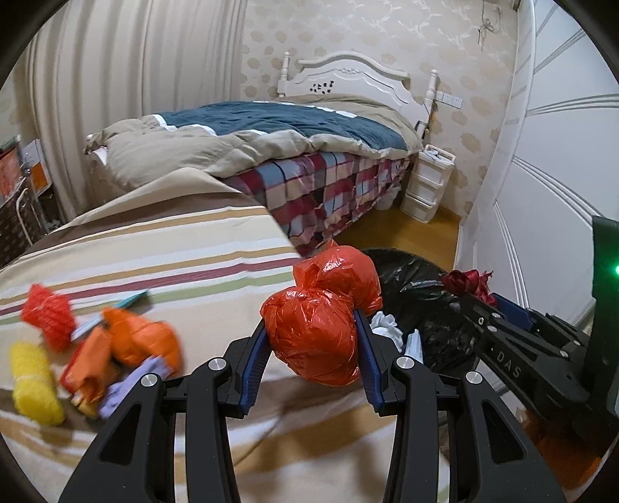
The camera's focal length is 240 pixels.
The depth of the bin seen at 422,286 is 38.9 cm.
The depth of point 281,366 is 15.8 cm.
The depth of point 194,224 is 27.4 cm.
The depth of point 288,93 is 204.8 cm.
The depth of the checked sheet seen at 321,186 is 71.7 cm.
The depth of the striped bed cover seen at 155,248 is 23.4 cm.
